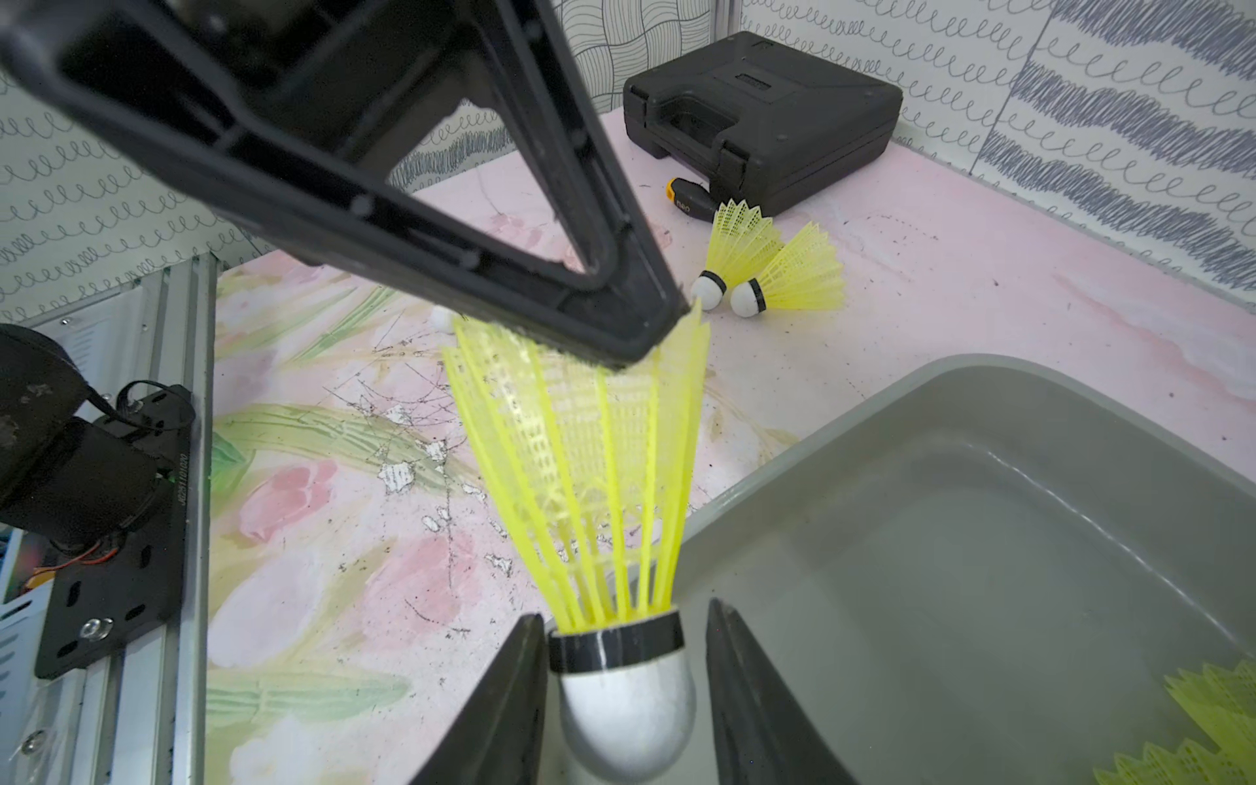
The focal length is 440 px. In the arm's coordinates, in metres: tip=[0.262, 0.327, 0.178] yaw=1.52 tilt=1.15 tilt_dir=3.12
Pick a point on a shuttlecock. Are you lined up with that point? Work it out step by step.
Shuttlecock: pixel (800, 282)
Spot straight below the gripper: (624, 634)
Offset right in the picture ≈ 0.123 m
Offset up in the picture ≈ 0.245 m
Picture right, in the arm's axes = (cos(yaw), sin(yaw)) = (cos(1.52), sin(1.52)) = (0.051, 0.999)
Picture up, in the arm's axes = (-sin(yaw), cos(yaw)) = (-0.999, 0.051)
Move = offset right × picture right + offset up × picture up = 0.123 × (0.051, 0.999) + 0.245 × (-0.999, 0.051) = (-0.238, 0.135) m
Goal = tip + move = (0.262, 0.327) + (-0.238, 0.135) = (0.024, 0.462) m
Distance to move = √((-0.238)² + 0.135²) = 0.274 m
Lined up (within 0.02 m)? 0.274 ≥ 0.02, so no
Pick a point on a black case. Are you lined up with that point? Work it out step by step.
Black case: pixel (765, 116)
Spot straight below the gripper: (624, 634)
Offset right in the picture ≈ 0.125 m
Offset up in the picture ≈ 0.424 m
Picture right, in the arm's axes = (cos(yaw), sin(yaw)) = (cos(1.52), sin(1.52)) = (0.051, 0.999)
Picture up, in the arm's axes = (-sin(yaw), cos(yaw)) = (-0.999, 0.051)
Move = offset right × picture right + offset up × picture up = 0.125 × (0.051, 0.999) + 0.424 × (-0.999, 0.051) = (-0.417, 0.146) m
Goal = tip + move = (0.262, 0.327) + (-0.417, 0.146) = (-0.155, 0.473) m
Distance to move = √((-0.417)² + 0.146²) = 0.442 m
Lined up (within 0.02 m)? 0.442 ≥ 0.02, so no
